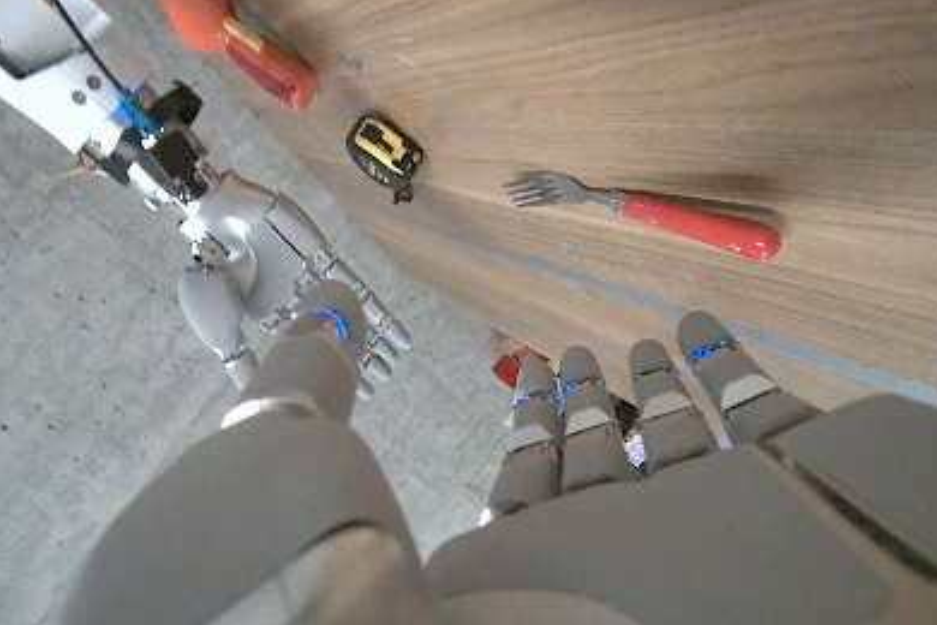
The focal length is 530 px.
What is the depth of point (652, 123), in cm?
24.4
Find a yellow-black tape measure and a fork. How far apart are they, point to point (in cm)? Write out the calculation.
Yellow-black tape measure: pixel (383, 145), depth ≈ 45.9 cm
Fork: pixel (659, 210), depth ≈ 27.6 cm
Difference in the image plane ≈ 19.4 cm
Depth difference = 45.9 - 27.6 = 18.3 cm
Straight-line distance = sqrt(difference in the image plane^2 + depth difference^2) = sqrt(19.4^2 + 18.3^2) = 26.7 cm
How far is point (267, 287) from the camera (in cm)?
42.3
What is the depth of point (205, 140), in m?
0.822
